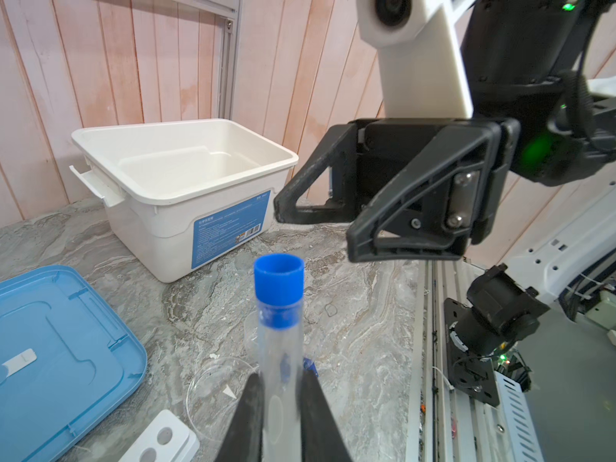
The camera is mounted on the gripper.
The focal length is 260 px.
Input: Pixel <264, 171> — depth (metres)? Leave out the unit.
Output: 0.438
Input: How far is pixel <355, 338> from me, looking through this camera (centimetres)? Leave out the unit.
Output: 43.8
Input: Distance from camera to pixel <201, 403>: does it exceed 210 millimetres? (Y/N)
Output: Y
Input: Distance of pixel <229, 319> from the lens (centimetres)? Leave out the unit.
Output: 39.2
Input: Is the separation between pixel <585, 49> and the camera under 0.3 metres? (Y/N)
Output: Y
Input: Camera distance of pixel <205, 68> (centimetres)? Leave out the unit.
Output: 70.7
